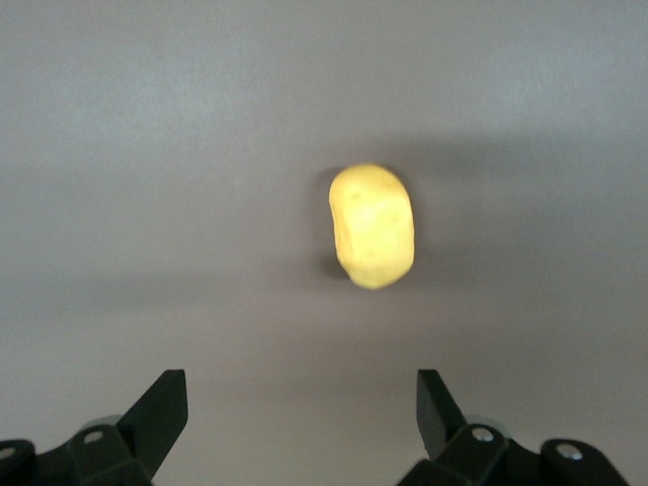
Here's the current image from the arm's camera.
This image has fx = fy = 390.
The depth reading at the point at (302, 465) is 37.5 cm.
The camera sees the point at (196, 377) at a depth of 34.9 cm.
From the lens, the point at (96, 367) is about 34.7 cm away.
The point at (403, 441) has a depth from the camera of 36.8 cm.
